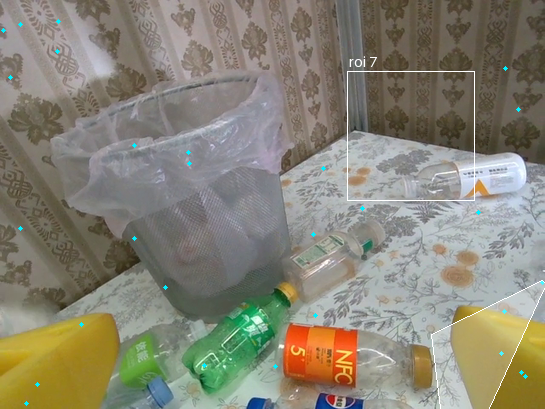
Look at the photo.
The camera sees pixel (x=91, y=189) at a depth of 32 centimetres.
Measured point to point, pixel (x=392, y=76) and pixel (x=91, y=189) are 76 centimetres apart.
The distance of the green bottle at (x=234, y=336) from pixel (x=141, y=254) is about 15 centimetres.
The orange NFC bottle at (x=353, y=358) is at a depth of 33 centimetres.
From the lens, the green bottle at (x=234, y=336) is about 38 centimetres away.
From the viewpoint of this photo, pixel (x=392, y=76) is 83 centimetres away.
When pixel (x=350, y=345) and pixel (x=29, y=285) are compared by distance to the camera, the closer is pixel (x=350, y=345).
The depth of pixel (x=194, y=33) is 60 centimetres.
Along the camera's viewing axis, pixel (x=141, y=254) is 42 centimetres out.
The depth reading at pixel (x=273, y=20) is 70 centimetres.
